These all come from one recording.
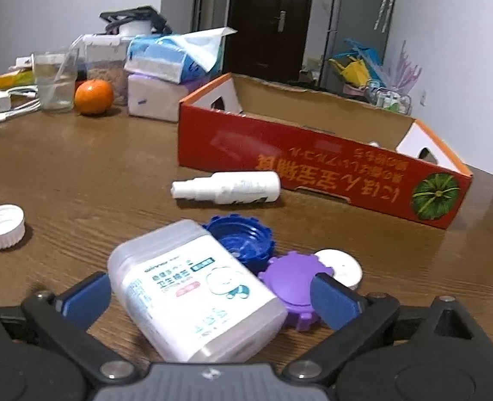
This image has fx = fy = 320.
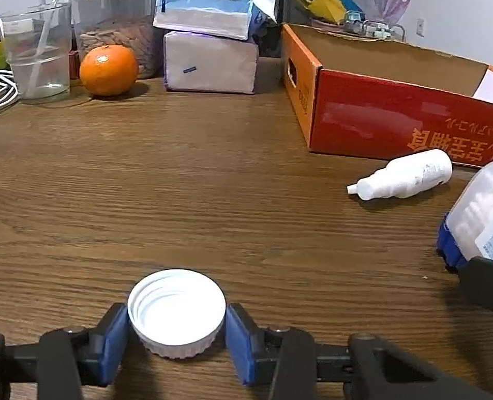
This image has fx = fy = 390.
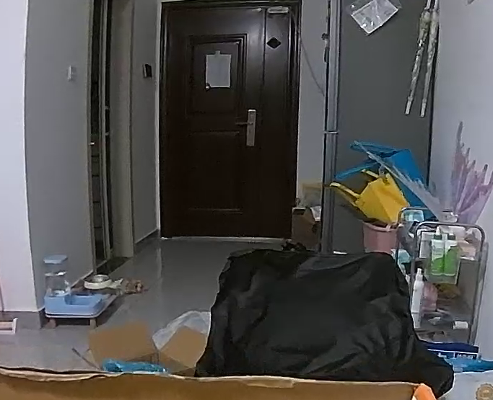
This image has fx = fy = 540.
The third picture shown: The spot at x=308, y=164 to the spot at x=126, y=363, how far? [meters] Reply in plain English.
From the spot at x=308, y=164 to the spot at x=126, y=363 it is 3.153 m.
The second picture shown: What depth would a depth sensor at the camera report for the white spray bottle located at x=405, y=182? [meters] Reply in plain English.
The camera is separated from the white spray bottle located at x=405, y=182 by 0.257 m.
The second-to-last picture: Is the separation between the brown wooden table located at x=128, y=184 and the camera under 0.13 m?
No
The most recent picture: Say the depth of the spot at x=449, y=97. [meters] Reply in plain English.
The depth at the spot at x=449, y=97 is 2.415 m.
